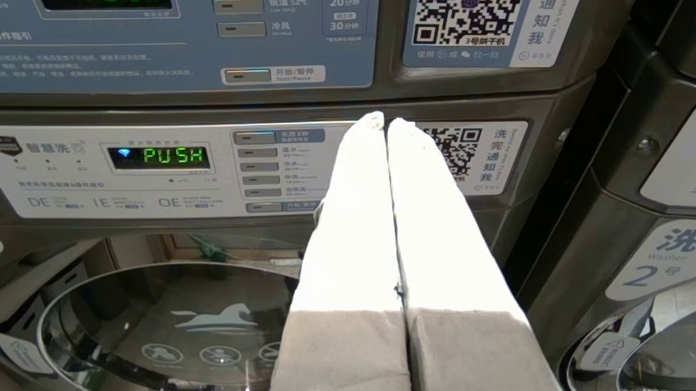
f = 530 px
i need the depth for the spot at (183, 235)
19.1 inches
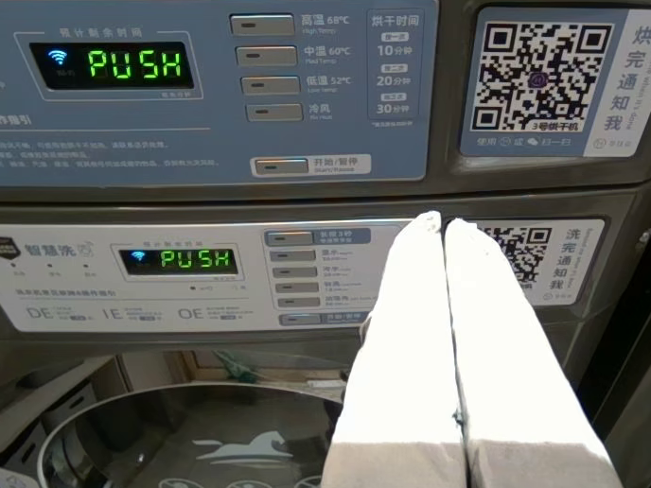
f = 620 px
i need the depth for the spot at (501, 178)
13.9 inches
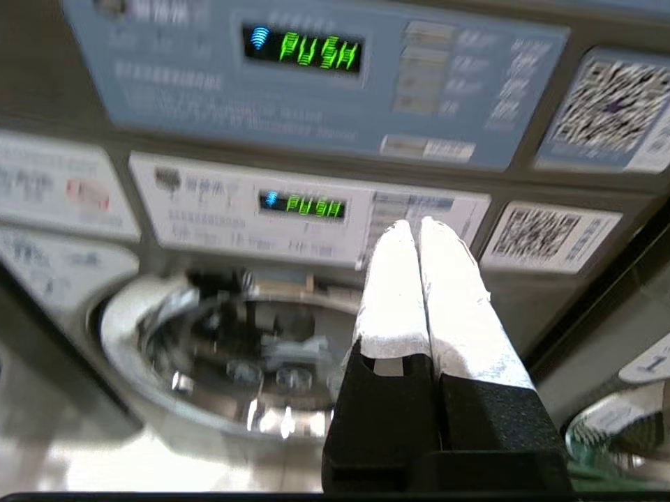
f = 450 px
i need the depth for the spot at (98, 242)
17.7 inches
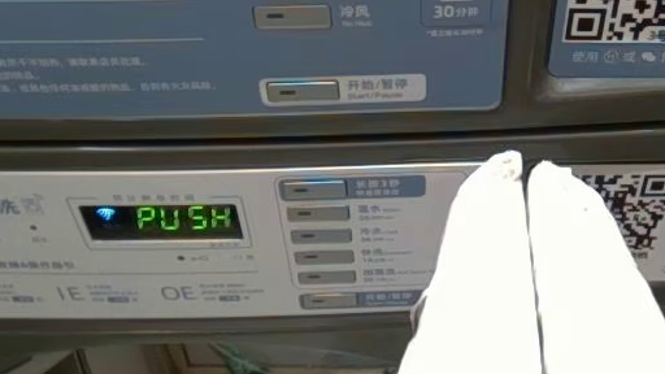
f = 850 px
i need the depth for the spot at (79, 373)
20.7 inches
